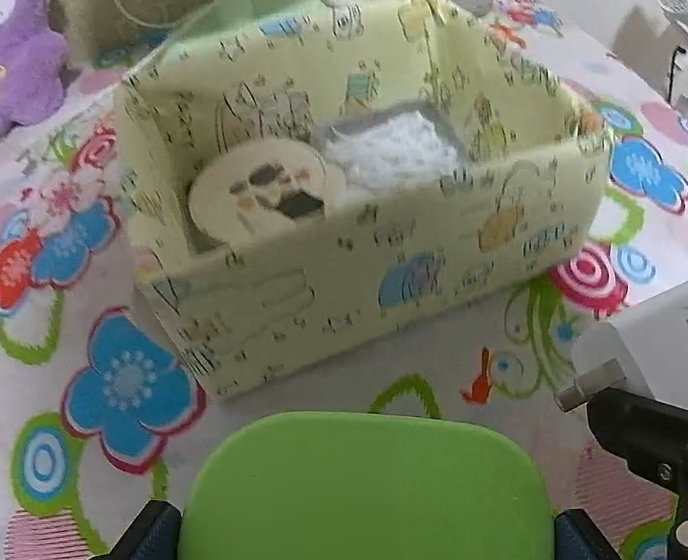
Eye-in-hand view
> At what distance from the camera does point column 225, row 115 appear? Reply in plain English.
The camera sees point column 225, row 115 at a depth of 10.2 in.
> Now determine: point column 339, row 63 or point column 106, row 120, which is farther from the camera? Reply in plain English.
Between point column 339, row 63 and point column 106, row 120, the object deeper in the scene is point column 106, row 120.
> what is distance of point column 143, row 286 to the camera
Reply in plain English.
Looking through the camera, point column 143, row 286 is about 5.6 in away.
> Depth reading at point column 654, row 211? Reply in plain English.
From the lens, point column 654, row 211 is about 11.1 in away.
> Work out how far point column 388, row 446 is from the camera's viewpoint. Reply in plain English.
The distance from the camera to point column 388, row 446 is 4.2 in.
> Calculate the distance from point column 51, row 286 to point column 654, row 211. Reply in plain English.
Point column 51, row 286 and point column 654, row 211 sit about 16.0 in from each other.
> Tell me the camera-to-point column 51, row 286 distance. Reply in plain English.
Point column 51, row 286 appears at a camera distance of 10.7 in.
